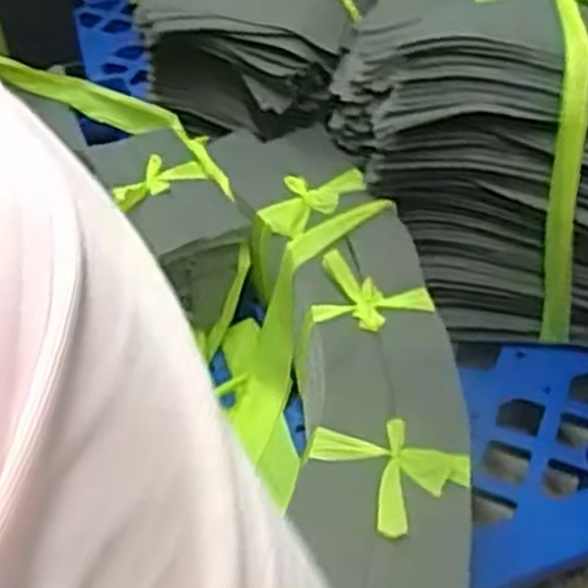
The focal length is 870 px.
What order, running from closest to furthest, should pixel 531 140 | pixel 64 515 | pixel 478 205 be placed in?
pixel 64 515 → pixel 531 140 → pixel 478 205

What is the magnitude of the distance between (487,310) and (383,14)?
44.3 centimetres

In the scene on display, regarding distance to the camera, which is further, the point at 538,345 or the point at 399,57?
the point at 538,345

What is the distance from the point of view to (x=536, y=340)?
1.27 meters

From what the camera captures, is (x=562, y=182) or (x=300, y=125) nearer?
(x=562, y=182)

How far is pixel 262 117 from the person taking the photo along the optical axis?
1.33m

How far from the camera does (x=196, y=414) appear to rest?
193 mm

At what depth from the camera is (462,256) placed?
1.24 m

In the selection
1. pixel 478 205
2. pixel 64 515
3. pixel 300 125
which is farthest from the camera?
pixel 300 125

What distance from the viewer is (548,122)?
104.2cm

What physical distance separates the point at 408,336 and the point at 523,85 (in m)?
0.33

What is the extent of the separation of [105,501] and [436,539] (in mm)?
796

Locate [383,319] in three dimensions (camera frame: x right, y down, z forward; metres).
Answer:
(0.108, 0.032, 1.061)

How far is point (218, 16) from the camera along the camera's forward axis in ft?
4.27

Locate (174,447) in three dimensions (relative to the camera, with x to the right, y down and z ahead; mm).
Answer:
(-25, 33, 184)

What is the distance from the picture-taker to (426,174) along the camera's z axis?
1163mm

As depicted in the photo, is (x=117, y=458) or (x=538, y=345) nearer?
(x=117, y=458)

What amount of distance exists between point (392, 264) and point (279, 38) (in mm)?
368

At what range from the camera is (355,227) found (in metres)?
1.20

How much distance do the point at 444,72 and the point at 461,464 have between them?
0.48m

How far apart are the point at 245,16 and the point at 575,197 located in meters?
0.55

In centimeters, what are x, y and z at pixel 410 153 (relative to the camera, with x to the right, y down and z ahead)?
(15.1, -18.2, 114.3)

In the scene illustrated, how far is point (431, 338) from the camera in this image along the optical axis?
105.2 cm
